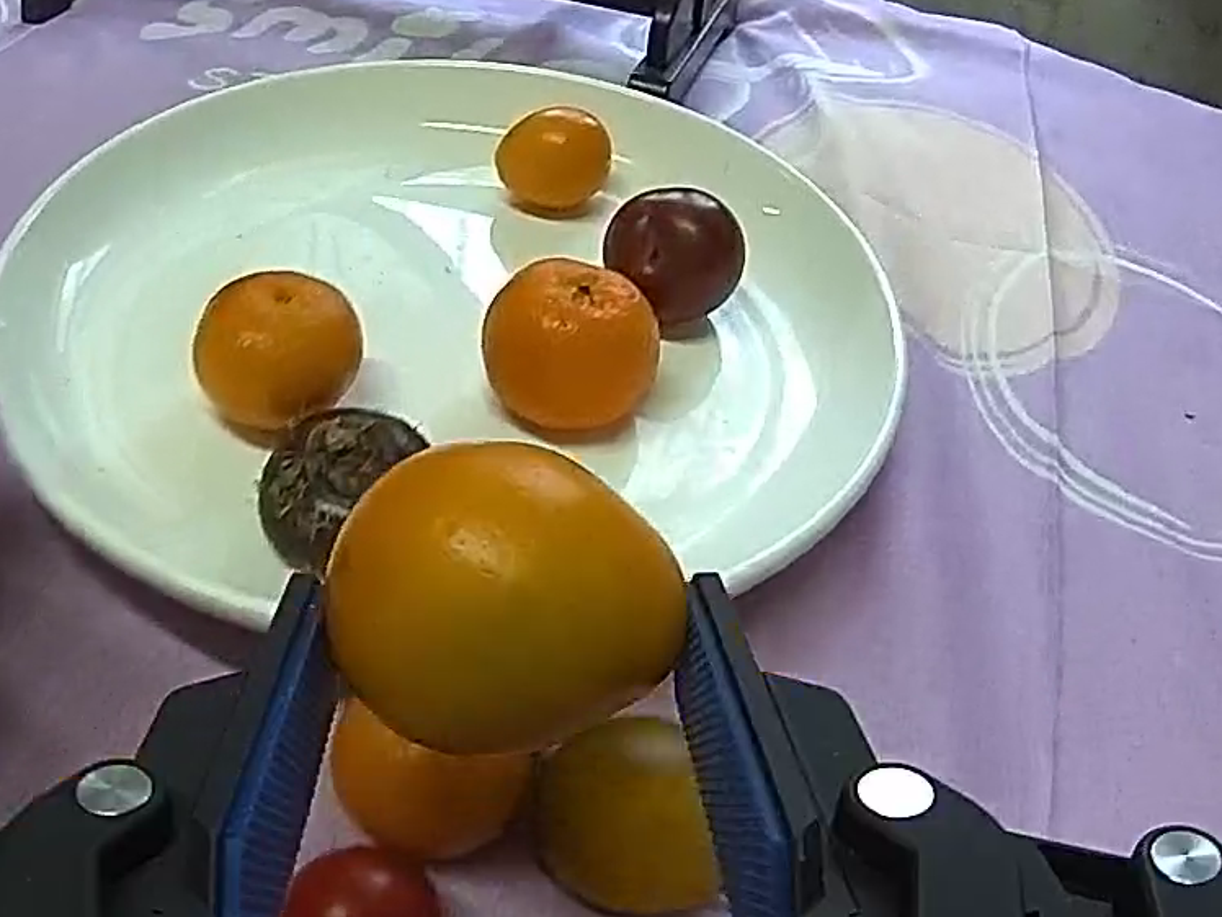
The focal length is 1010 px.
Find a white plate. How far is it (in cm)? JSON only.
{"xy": [343, 174], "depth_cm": 35.2}
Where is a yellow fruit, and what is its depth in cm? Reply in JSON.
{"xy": [499, 602], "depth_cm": 10.0}
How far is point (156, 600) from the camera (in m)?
0.22
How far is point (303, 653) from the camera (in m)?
0.10
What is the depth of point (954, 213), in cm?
35.2
